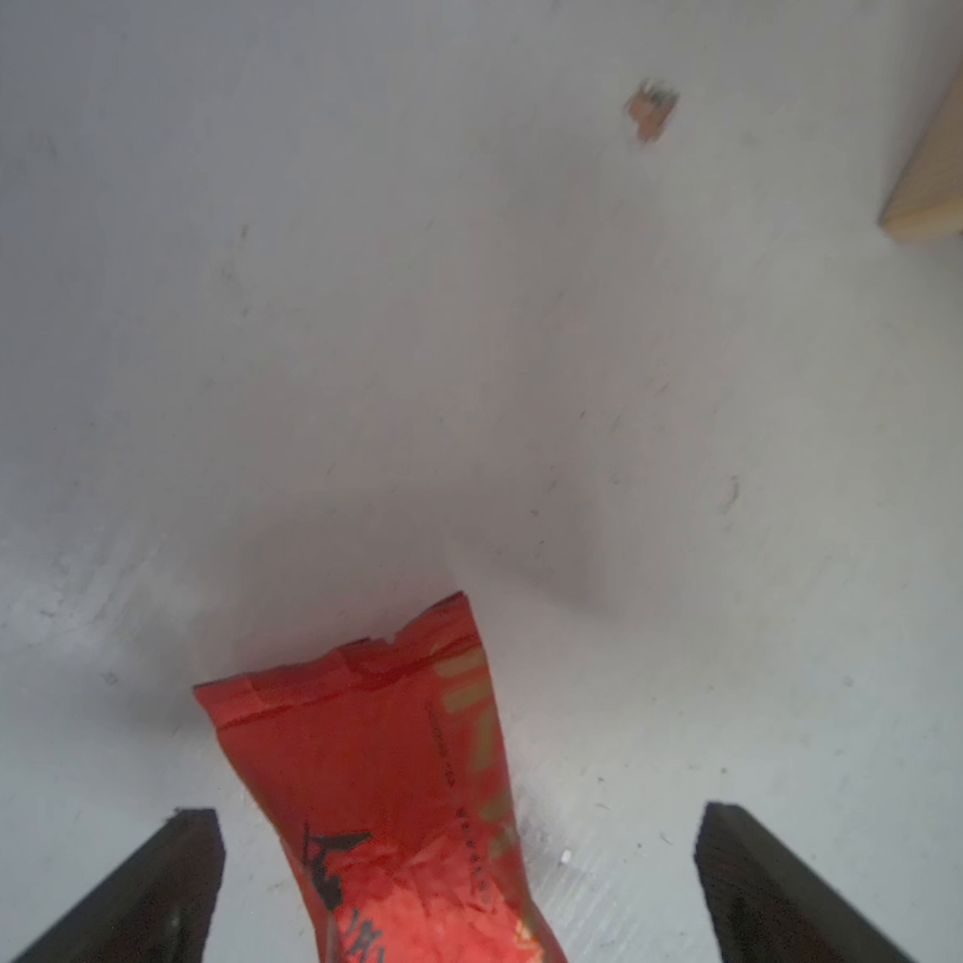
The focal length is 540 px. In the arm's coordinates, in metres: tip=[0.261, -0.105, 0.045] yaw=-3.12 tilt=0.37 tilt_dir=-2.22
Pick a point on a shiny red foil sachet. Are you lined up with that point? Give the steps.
Shiny red foil sachet: at (367, 776)
Spot straight below the gripper: (418, 773)
Offset right in the picture ~ -0.010 m
Offset up in the picture ~ -0.001 m
Picture right, in the arm's axes = (cos(yaw), sin(yaw)) = (cos(-3.12), sin(-3.12)) = (-1.000, -0.022)
Picture up, in the arm's axes = (-sin(yaw), cos(yaw)) = (0.022, -1.000)
Move = offset right * picture right + offset up * picture up = -0.010 * (-1.000, -0.022) + (-0.001) * (0.022, -1.000) = (0.010, 0.001) m
Target = tip + move = (0.261, -0.105) + (0.010, 0.001) = (0.271, -0.104) m
Distance to move = sqrt(0.010**2 + 0.001**2) = 0.010 m
Lined up (within 0.02 m)? 0.010 < 0.02, so yes
